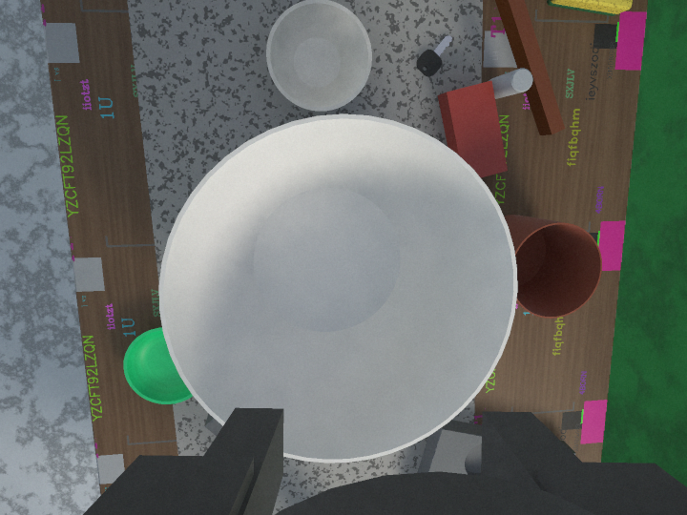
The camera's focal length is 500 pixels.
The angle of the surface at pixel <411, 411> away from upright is 9 degrees.
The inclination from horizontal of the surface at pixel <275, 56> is 59 degrees.
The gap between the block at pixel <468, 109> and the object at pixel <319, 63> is 2.9 inches.
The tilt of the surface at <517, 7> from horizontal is 0 degrees.
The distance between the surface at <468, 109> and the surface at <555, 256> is 6.8 inches.
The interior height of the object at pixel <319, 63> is 1.2 inches.
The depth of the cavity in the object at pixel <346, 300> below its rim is 5.4 inches.
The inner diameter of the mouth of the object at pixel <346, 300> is 10.0 inches.
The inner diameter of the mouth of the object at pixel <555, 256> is 3.2 inches.
